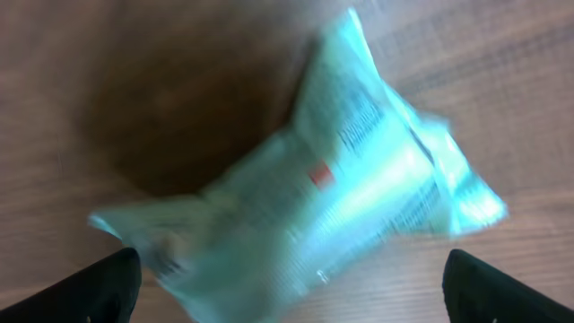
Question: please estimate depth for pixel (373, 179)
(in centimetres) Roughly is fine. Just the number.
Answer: 9

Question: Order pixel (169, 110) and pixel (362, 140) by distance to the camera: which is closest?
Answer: pixel (362, 140)

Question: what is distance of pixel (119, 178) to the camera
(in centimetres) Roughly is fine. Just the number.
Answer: 12

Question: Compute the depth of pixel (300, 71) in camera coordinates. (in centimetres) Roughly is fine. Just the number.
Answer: 11

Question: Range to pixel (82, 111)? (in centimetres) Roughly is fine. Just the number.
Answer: 12

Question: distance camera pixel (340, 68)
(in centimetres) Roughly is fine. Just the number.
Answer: 10

